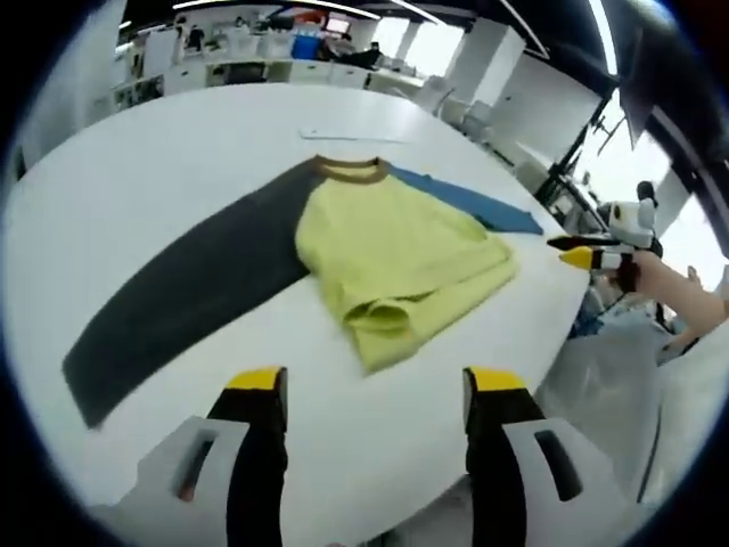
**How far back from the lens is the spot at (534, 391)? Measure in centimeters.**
Roughly 22.5 centimeters.

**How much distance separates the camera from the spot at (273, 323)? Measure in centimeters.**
Approximately 19.3 centimeters.

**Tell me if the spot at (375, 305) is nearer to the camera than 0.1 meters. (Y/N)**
N

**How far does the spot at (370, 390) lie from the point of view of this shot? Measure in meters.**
It's 0.184 meters away.

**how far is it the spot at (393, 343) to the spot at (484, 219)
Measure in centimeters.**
Straight line: 32.5 centimeters.

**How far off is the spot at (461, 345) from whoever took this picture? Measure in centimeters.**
Its depth is about 23.9 centimeters.

